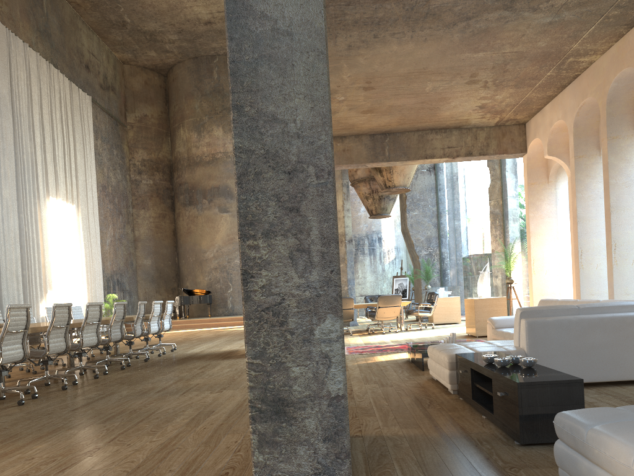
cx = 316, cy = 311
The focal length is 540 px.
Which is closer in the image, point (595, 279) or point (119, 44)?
point (595, 279)

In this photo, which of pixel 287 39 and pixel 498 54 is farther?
pixel 498 54

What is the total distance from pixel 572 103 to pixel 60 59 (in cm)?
1667

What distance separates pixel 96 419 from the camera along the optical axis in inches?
180

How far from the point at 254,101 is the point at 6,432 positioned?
134 inches

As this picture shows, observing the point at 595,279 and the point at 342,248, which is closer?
the point at 595,279

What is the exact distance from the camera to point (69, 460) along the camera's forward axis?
3346mm

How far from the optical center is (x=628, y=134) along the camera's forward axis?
23.3ft

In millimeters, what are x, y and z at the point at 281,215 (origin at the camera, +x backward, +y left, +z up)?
(-2414, 158, 427)

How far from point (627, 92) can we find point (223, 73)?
19.7 meters

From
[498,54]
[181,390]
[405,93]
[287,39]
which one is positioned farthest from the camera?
[405,93]

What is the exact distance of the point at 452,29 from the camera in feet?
20.2

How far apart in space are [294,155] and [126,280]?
21.8 meters

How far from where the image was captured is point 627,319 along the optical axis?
468 cm

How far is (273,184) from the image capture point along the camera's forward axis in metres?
2.41

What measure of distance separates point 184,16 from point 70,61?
4.49m

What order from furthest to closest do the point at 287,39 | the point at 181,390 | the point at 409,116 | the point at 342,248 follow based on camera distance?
the point at 342,248
the point at 409,116
the point at 181,390
the point at 287,39

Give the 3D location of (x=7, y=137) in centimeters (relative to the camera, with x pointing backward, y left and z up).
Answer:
(-1444, 823, 461)

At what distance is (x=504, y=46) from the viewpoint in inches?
263

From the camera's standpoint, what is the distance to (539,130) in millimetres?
9302

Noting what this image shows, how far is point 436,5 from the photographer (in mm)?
5627

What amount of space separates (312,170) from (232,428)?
221 centimetres

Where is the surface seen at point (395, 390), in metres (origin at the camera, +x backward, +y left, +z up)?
(-5.13, -0.74, -0.74)
